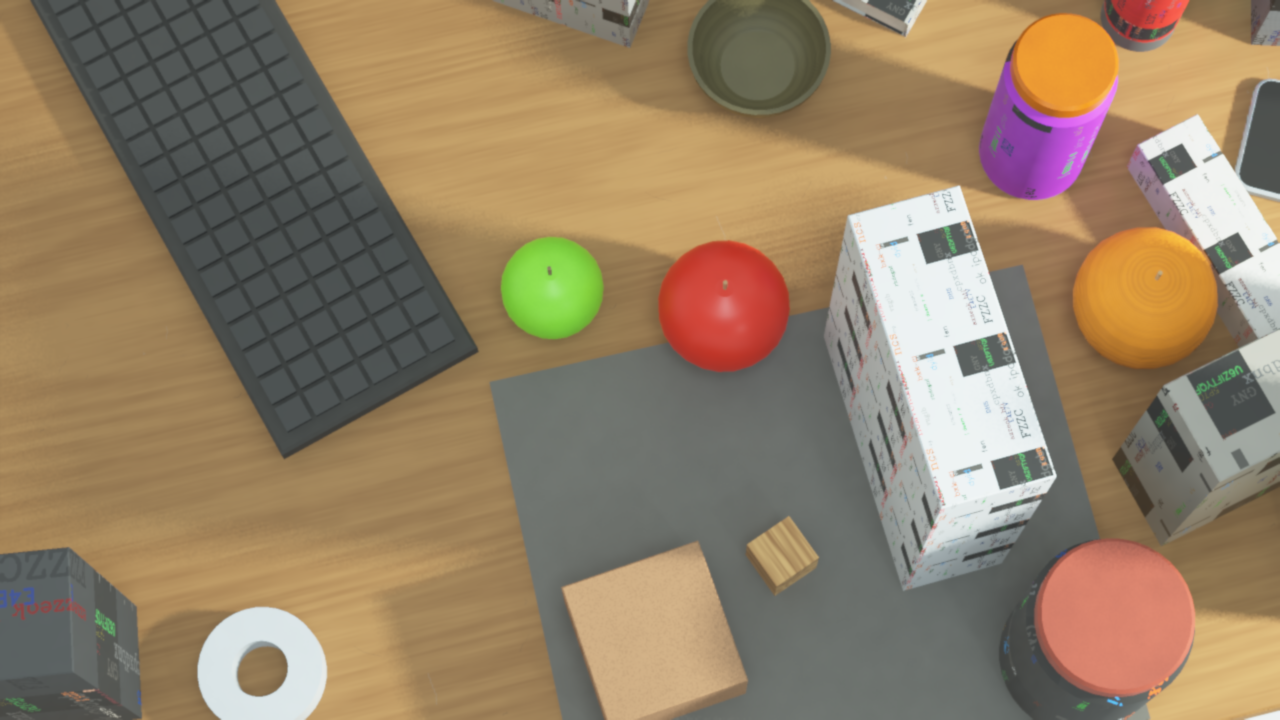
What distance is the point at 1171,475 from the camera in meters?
1.366

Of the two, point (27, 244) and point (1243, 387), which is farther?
point (27, 244)

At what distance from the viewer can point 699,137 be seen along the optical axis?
152.2 centimetres

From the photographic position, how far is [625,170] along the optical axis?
1.517m

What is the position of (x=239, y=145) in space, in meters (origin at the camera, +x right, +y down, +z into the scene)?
(-0.240, -0.128, 1.507)

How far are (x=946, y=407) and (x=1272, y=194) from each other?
35.9 cm

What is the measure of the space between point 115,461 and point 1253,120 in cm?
70.7

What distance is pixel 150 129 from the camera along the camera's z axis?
4.966 ft

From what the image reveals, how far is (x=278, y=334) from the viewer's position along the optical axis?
4.846 feet

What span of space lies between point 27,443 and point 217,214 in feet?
0.572

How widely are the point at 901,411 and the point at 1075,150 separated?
0.242 m

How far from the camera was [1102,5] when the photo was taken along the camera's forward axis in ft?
5.046

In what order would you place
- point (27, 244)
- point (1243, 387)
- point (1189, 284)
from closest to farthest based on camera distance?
point (1243, 387) < point (1189, 284) < point (27, 244)

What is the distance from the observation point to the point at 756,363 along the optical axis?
1.480m

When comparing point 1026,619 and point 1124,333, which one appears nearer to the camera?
point 1026,619

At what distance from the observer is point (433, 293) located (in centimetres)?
148.3

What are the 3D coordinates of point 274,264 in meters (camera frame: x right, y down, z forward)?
(-0.216, -0.057, 1.489)
